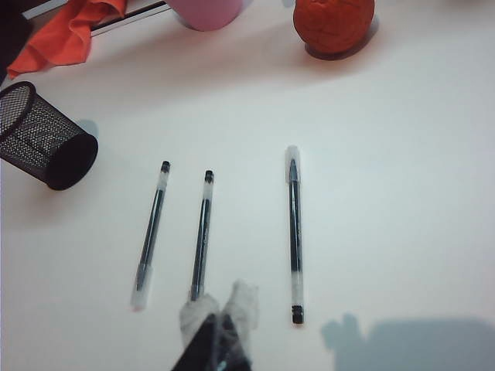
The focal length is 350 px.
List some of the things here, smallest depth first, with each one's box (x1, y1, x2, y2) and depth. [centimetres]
1. black pen: [189, 170, 213, 301]; 29.2 cm
2. black pen: [131, 161, 170, 309]; 31.1 cm
3. red ball: [293, 0, 374, 54]; 31.5 cm
4. black pen: [286, 146, 304, 324]; 32.0 cm
5. black mesh pen holder: [0, 82, 97, 190]; 38.6 cm
6. orange cloth: [7, 0, 127, 79]; 61.4 cm

